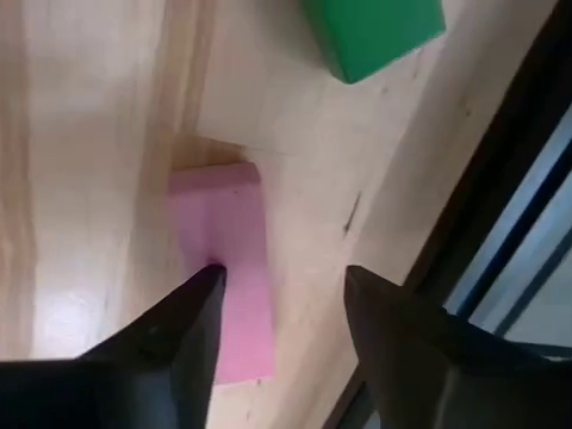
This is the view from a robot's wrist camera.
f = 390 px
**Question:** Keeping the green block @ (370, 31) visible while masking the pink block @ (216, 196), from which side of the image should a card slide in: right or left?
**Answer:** left

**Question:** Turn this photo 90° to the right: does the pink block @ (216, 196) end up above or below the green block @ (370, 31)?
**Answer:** above

